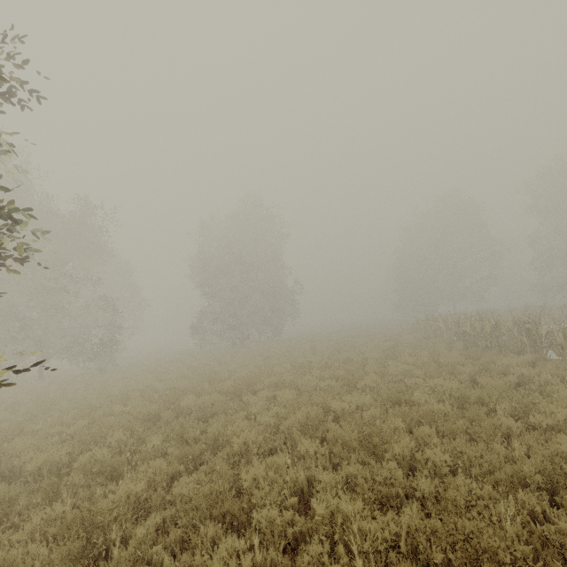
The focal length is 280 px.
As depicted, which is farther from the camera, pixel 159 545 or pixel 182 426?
pixel 182 426

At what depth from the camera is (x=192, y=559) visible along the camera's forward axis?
11.1 ft

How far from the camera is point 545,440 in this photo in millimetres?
5141

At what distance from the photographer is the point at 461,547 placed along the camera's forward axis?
3172 mm

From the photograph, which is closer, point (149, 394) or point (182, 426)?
point (182, 426)

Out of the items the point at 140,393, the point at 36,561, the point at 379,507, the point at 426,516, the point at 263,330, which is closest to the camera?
the point at 36,561

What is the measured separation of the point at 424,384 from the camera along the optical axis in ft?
30.4

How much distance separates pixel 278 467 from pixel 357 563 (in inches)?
92.5

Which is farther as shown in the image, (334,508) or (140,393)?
(140,393)

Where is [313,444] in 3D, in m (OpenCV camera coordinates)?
(0.57, 3.09, 5.44)

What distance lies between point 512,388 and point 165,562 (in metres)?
9.23

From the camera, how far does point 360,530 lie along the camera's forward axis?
12.1 feet

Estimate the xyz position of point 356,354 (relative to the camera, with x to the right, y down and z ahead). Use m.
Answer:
(4.04, 3.94, 15.67)

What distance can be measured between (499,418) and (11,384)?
8.90 metres

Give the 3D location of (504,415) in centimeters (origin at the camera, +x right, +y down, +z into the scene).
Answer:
(485, 291, 623)

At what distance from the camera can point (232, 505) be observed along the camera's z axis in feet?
13.1

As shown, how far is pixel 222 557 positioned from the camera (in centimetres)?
336

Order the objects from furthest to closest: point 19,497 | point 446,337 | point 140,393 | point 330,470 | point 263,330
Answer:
point 263,330 → point 446,337 → point 140,393 → point 19,497 → point 330,470

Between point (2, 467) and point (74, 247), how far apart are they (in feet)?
63.7

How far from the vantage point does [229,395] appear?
34.0ft

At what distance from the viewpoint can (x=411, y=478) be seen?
438cm

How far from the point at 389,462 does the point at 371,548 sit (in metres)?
1.60
